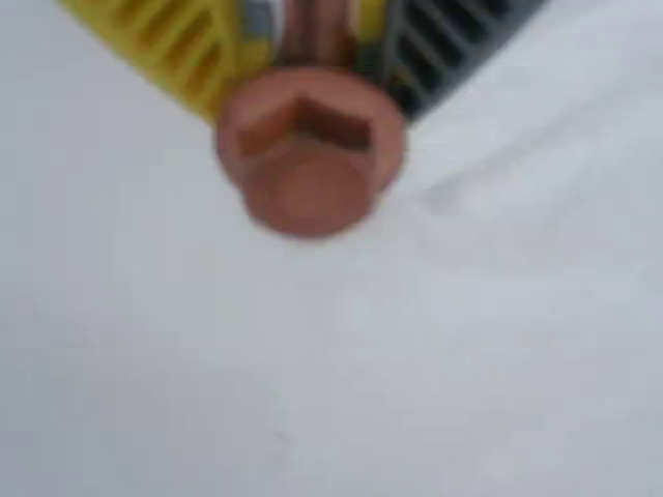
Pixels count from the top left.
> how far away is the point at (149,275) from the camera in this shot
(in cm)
20.8 centimeters
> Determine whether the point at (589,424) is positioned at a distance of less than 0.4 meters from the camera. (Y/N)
Y
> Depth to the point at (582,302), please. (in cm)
21.1 centimeters
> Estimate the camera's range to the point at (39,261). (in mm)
206 millimeters
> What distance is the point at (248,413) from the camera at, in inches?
9.3 inches
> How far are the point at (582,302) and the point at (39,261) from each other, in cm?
24.0 centimeters
